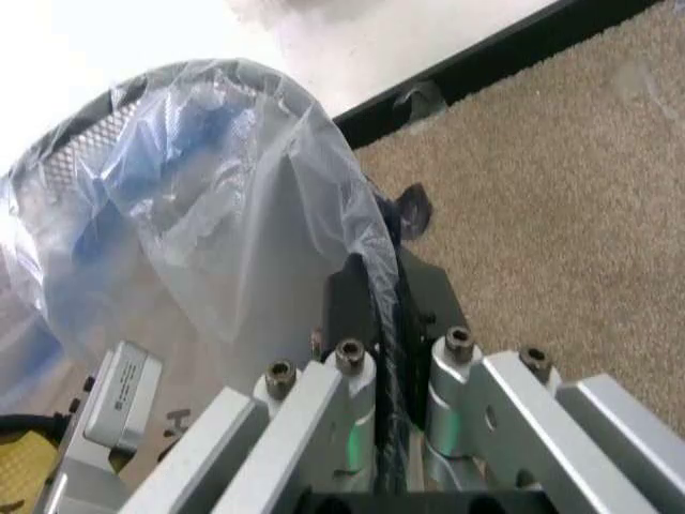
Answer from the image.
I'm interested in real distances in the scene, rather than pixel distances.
the spot at (157, 41)–the spot at (637, 345) distance:
21.3 inches
more remote of the spot at (363, 67) and the spot at (556, 196):
the spot at (363, 67)
the spot at (157, 41) z-depth:
16.1 inches
distance the spot at (76, 42) to the spot at (556, 196):
22.2 inches
the spot at (568, 110) z-depth:
15.4 inches
distance from camera to the spot at (76, 42):
16.1 inches
range to the spot at (637, 345):
11.2 inches
distance from camera to the spot at (384, 124):
19.0 inches
